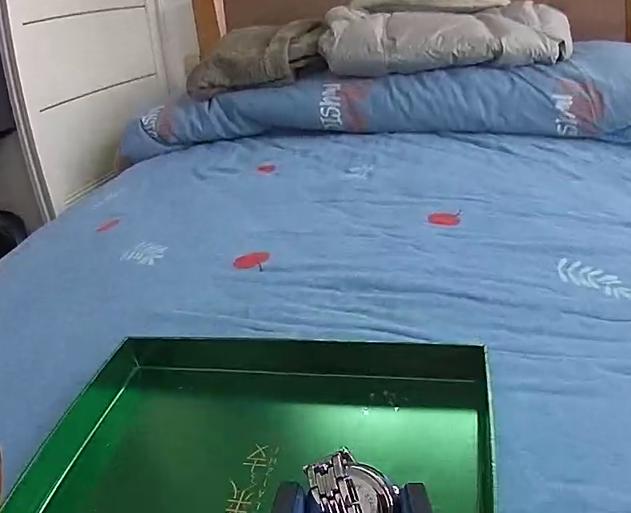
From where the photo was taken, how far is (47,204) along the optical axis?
1.399m

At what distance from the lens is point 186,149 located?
1.310 metres

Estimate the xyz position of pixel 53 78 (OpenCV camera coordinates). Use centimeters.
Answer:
(-82.6, -60.9, 135.1)

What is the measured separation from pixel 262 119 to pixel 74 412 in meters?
1.015

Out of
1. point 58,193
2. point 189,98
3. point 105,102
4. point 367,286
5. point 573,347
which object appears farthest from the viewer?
point 105,102

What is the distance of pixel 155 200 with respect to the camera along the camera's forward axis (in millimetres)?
915

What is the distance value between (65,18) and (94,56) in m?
0.196

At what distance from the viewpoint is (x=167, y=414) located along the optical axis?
0.355m

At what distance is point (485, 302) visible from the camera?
44.9 centimetres

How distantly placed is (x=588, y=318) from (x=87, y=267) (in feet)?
2.094

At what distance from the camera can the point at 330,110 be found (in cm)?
116.0

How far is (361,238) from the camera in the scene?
603 mm

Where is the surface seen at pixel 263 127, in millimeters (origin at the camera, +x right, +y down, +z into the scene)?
(-134, -336, 1244)

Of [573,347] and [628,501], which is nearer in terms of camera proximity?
[628,501]

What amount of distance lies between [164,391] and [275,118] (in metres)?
0.951

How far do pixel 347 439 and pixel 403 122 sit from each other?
3.057ft

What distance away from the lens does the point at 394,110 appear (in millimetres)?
1110

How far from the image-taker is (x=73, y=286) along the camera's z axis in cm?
62.1

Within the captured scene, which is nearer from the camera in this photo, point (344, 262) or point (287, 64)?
point (344, 262)

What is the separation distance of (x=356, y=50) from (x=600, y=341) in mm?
931

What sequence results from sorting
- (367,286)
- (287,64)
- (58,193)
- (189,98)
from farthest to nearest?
(58,193)
(189,98)
(287,64)
(367,286)

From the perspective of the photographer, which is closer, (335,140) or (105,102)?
(335,140)

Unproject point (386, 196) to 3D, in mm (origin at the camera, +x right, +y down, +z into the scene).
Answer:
(106, -93, 744)
